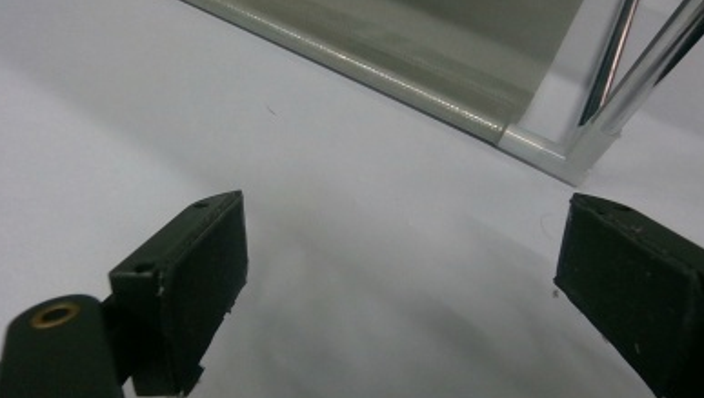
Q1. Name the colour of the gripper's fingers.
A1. Black

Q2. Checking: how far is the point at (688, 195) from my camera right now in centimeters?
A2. 16.2 cm

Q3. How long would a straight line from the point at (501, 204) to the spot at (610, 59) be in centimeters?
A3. 13.1 cm

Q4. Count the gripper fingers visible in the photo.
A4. There are two gripper fingers.

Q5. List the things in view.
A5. Two gripper fingers and part of a clear-edged object with a greyish panel are in view on a pale surface.

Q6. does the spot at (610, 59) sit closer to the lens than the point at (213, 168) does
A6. no

